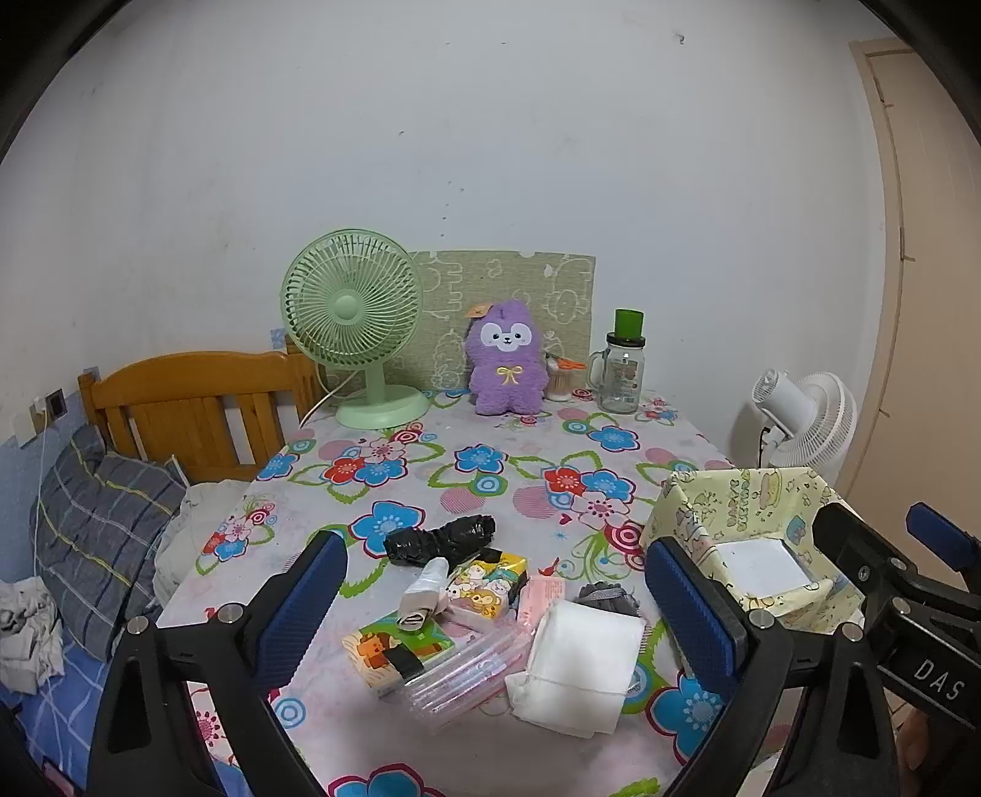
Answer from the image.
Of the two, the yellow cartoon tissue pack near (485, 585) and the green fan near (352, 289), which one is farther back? the green fan
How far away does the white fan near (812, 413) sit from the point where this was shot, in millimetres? 632 millimetres
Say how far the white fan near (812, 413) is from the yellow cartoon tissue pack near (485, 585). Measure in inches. 32.4 inches
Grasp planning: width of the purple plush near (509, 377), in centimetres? 12.2 centimetres
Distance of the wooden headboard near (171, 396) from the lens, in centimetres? 69.6 centimetres
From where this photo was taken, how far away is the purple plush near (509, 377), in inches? 25.1 inches
